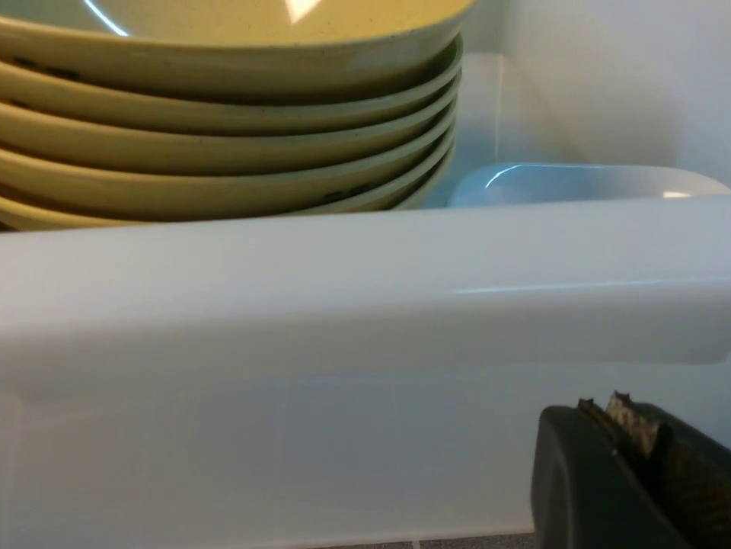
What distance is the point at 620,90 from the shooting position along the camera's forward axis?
40.2cm

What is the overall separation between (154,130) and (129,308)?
11.0 cm

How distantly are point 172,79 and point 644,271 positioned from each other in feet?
0.44

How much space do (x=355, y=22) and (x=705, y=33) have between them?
0.528ft

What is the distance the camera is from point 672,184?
28.5cm

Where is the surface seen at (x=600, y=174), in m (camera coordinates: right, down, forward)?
(0.098, -0.042, 0.294)

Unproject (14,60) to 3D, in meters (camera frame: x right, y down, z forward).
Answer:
(-0.096, -0.059, 0.187)

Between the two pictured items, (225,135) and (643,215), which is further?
(225,135)

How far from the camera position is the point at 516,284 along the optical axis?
105 mm

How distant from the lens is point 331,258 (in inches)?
4.14

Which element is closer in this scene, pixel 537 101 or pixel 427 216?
pixel 427 216

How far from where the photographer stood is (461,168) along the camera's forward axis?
445 millimetres

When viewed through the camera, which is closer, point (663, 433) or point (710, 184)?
point (663, 433)

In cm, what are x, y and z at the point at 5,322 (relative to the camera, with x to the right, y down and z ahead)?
(-5.2, 0.7, 9.8)

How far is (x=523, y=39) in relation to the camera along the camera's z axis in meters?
0.55

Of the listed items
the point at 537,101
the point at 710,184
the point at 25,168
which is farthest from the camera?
the point at 537,101

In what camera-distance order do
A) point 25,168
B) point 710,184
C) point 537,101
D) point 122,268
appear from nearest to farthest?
point 122,268, point 25,168, point 710,184, point 537,101

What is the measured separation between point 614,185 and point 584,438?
0.21m

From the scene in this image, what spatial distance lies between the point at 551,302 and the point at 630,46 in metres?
0.34

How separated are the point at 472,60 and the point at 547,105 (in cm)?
10.0

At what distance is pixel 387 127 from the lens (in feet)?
0.71

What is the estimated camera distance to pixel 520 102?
521 millimetres

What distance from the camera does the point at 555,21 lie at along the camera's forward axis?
491 millimetres
